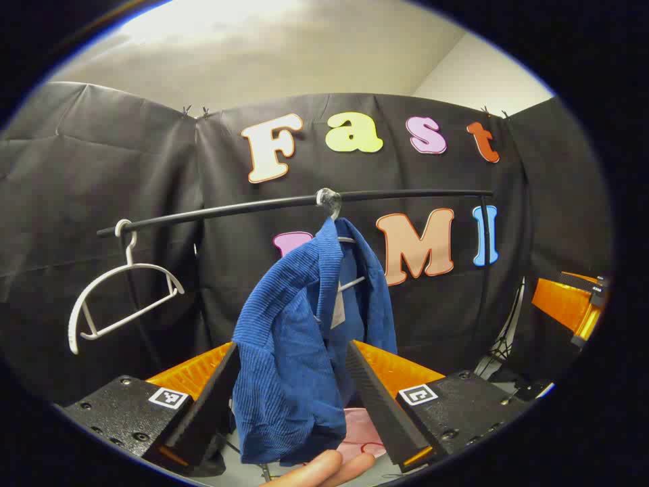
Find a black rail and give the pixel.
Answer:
[264, 205]

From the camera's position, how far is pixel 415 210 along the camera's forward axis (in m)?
0.743

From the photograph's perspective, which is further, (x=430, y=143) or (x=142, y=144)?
(x=430, y=143)

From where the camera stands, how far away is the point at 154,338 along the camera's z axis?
0.489 metres

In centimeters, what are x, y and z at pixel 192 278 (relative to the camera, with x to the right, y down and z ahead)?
(-49.8, 15.2, 70.2)

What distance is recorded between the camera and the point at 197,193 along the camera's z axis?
714 millimetres

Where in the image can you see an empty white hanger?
(123, 297)

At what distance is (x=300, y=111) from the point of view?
0.731 m

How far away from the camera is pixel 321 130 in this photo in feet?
2.396

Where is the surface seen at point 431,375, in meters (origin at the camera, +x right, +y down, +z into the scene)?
(0.061, 0.078, 0.084)

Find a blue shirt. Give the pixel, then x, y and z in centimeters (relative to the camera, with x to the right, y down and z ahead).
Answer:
(291,318), at (-3.4, 9.5, 22.5)

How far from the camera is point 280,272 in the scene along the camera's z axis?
23.6cm

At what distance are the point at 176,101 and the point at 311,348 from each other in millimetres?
1209

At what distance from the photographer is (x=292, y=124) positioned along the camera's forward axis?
2.366 feet

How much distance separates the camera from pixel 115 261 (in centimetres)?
36.4

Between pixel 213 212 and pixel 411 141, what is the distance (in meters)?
0.816

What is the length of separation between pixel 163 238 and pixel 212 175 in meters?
0.366

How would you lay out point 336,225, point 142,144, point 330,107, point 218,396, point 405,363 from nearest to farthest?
point 218,396 < point 405,363 < point 336,225 < point 142,144 < point 330,107

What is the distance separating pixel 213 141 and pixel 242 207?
72.0 cm

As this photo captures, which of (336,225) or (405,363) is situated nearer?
(405,363)
